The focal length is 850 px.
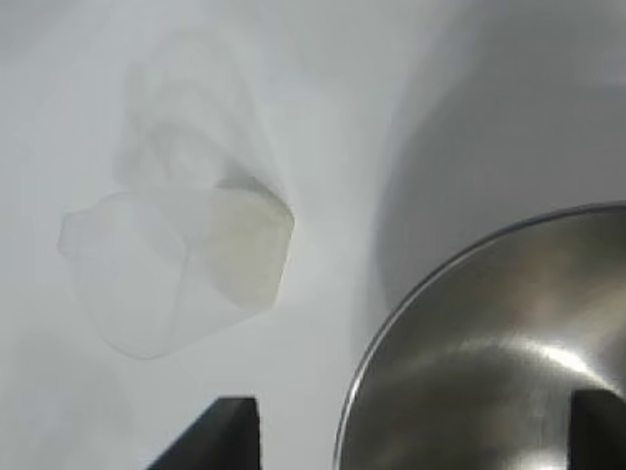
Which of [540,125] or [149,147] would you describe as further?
[149,147]

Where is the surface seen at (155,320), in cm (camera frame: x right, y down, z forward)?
(-7.7, 4.2, 43.1)

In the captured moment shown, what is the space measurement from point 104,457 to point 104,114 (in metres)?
0.178

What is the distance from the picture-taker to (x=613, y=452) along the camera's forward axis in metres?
0.096

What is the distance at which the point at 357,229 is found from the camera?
37.2 centimetres

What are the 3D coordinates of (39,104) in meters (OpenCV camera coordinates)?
(-0.143, -0.069, 0.470)

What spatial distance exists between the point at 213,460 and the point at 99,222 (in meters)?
0.369

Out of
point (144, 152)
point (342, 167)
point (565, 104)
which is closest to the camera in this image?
point (565, 104)

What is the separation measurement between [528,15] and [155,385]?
252 mm

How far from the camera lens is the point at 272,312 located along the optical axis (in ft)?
1.271

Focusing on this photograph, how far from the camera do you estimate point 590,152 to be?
319 mm

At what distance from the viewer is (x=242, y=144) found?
1.324ft

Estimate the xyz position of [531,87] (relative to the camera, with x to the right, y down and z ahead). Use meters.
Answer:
(0.086, -0.058, 0.330)

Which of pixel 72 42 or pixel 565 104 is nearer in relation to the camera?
pixel 565 104

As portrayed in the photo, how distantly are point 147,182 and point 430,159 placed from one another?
154 millimetres

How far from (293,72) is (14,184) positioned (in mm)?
185

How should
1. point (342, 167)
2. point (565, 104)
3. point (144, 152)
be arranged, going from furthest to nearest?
point (144, 152)
point (342, 167)
point (565, 104)

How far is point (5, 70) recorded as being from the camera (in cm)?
48.1

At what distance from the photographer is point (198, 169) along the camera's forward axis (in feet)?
1.370

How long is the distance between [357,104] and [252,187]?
6.6cm

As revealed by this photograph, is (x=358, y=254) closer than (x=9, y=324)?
Yes

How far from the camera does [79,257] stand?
0.461 metres

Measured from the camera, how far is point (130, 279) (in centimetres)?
44.3
